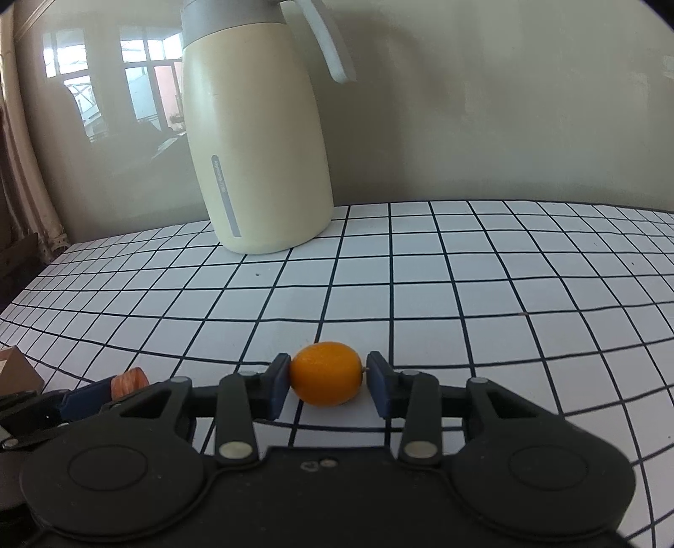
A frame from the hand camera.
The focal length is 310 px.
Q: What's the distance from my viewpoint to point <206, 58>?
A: roughly 19.8 centimetres
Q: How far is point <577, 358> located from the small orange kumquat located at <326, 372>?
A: roughly 15.3 centimetres
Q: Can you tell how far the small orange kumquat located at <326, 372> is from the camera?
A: roughly 12.4 centimetres
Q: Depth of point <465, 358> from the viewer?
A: roughly 16.6 centimetres
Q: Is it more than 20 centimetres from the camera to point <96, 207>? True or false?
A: true
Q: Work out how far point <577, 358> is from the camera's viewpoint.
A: roughly 14.3 centimetres
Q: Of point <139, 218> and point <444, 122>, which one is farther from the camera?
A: point <139, 218>
